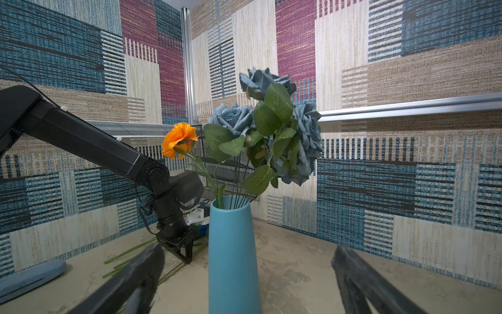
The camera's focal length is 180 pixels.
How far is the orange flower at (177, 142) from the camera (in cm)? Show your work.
True size ≈ 7.4 cm
Opposite edges: (169, 157), (189, 124)
Size in the image = √((189 − 169)² + (157 − 124)²) = 39 px
Depth = focal length × true size / size in the image = 180 × 7.4 / 39 = 34.2 cm
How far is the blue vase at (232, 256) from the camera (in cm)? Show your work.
True size ≈ 8.1 cm
Opposite edges: (208, 258), (256, 256)
Size in the image = √((256 − 208)² + (258 − 256)²) = 48 px
Depth = focal length × true size / size in the image = 180 × 8.1 / 48 = 30.4 cm
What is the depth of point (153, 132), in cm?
76.6
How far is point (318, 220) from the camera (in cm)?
62.4
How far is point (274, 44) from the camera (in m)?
0.64
